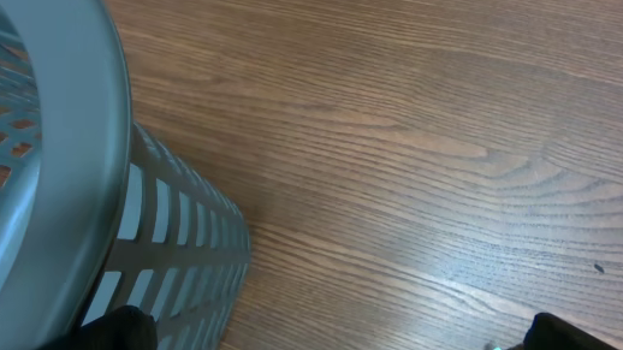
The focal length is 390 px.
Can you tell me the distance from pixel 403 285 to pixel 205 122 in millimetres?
245

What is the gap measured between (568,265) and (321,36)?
310 millimetres

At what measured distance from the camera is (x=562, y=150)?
33.5 centimetres

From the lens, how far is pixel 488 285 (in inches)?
12.57

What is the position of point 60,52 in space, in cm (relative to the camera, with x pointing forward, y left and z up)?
(9.1, 5.5, 2.7)

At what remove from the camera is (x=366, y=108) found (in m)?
0.372

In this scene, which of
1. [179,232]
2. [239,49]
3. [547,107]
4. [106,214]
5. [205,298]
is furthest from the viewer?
[239,49]

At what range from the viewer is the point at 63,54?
90 millimetres

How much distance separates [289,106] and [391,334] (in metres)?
0.230

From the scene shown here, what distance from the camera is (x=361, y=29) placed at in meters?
0.392

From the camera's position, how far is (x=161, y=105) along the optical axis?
40.8 cm

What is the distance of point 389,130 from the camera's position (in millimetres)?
364

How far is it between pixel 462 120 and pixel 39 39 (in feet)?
1.088

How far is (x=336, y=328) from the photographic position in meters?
0.332

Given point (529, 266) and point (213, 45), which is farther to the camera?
point (213, 45)

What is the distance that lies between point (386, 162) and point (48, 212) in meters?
0.301

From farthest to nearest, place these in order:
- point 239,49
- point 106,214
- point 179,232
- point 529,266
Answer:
point 239,49 → point 529,266 → point 179,232 → point 106,214

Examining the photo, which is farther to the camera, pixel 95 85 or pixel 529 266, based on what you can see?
pixel 529 266

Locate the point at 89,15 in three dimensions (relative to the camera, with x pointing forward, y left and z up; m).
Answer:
(0.091, 0.049, 0.035)

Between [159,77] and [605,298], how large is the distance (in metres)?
0.462

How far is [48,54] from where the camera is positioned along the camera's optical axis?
9.1 cm

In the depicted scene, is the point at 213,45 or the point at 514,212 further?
the point at 213,45

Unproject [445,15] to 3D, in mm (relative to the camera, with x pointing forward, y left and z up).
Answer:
(381, -132, 157)
